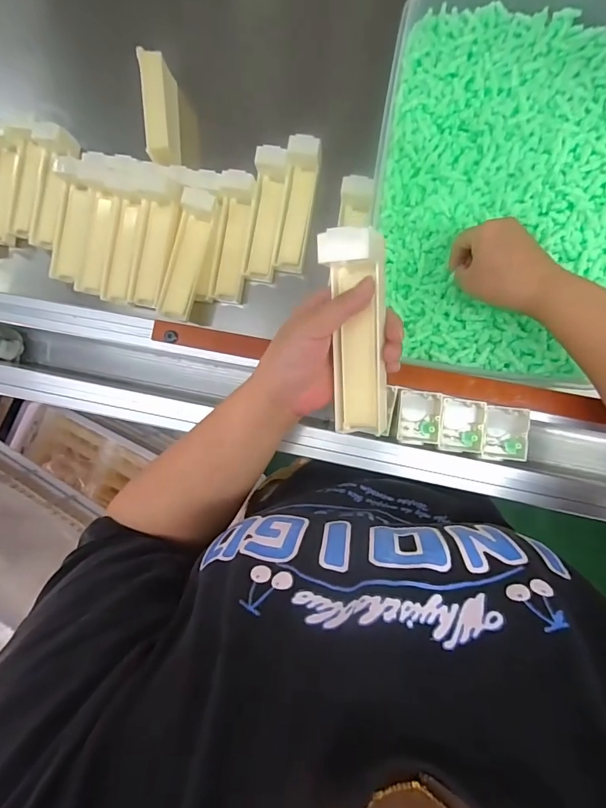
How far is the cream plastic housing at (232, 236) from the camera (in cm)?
50.6
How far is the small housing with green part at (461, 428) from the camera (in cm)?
37.4
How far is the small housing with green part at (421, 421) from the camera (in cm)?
37.7
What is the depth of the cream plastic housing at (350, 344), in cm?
31.0
